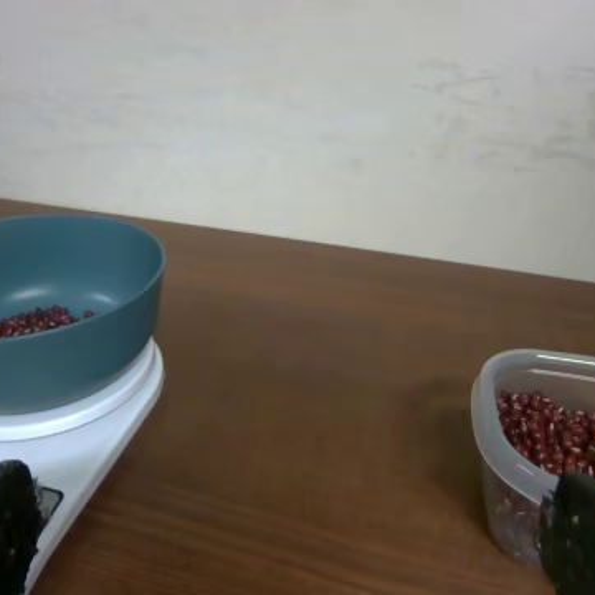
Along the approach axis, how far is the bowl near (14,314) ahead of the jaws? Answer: roughly 27 cm
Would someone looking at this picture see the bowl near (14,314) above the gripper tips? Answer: yes
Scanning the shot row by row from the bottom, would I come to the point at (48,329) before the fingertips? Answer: no
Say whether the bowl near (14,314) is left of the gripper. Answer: yes
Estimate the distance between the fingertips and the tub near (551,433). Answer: roughly 25 cm
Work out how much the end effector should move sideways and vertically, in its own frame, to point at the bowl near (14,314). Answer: left by 21 cm; down by 10 cm
